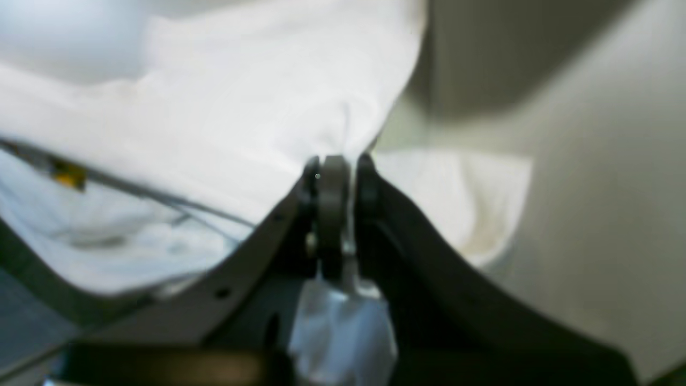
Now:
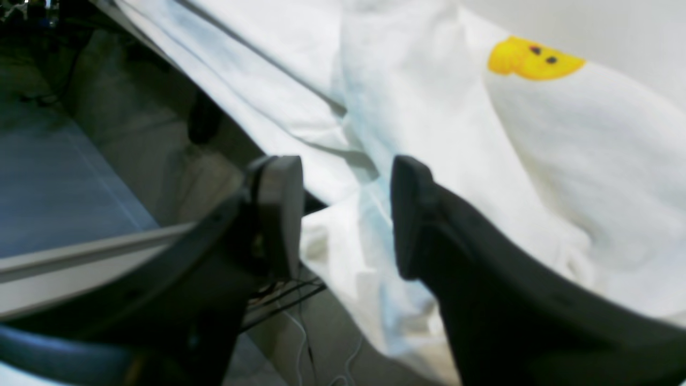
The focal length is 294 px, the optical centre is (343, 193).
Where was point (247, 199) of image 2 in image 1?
on the gripper
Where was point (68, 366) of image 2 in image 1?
on the gripper
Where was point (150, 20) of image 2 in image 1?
out of view
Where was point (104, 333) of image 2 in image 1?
on the gripper
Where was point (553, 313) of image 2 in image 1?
on the gripper
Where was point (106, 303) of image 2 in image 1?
on the gripper
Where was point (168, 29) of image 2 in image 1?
out of view
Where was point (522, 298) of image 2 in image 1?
on the gripper
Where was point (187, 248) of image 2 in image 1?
on the gripper
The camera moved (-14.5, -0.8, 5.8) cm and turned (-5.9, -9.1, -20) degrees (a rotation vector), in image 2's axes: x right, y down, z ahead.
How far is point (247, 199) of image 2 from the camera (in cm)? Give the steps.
Match in image 1: it moves with the camera, so can't triangulate
Depth by eye ≈ 8.6 cm
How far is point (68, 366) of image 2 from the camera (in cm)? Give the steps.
Match in image 1: it moves with the camera, so can't triangulate
Depth by eye ≈ 4.0 cm
